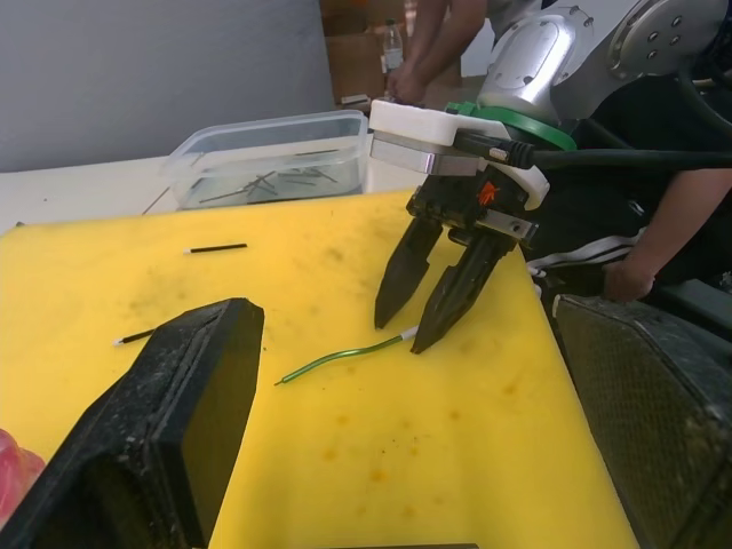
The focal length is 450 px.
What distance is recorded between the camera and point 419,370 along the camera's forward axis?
9.45 inches

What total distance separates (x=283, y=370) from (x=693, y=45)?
27.1 cm

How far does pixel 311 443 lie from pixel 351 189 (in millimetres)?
290

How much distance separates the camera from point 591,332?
0.279 feet

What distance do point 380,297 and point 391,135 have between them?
10.6 cm

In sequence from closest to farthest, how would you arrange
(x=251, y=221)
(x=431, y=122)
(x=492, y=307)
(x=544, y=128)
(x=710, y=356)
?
(x=710, y=356), (x=431, y=122), (x=544, y=128), (x=492, y=307), (x=251, y=221)

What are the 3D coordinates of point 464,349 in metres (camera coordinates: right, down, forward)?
(0.055, 0.044, 0.248)

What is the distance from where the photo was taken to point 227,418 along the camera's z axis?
0.241 ft

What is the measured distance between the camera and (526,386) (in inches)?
8.82

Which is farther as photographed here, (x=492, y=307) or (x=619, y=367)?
(x=492, y=307)

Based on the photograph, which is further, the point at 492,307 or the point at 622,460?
the point at 492,307

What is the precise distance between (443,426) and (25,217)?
22.69 inches

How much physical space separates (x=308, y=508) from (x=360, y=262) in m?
0.182

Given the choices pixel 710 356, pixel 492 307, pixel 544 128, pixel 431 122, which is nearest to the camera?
pixel 710 356

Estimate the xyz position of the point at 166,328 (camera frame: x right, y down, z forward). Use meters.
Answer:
(-0.034, 0.010, 0.077)

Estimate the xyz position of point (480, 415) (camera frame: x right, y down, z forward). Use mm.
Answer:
(55, 69, 213)

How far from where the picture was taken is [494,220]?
23.1cm

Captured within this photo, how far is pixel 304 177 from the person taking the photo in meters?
0.457

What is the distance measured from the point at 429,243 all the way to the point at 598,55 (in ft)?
0.428

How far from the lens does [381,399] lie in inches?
8.97

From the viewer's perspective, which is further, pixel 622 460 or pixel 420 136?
pixel 420 136

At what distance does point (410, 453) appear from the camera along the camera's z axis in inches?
7.95

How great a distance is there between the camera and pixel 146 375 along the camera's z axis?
0.066 metres
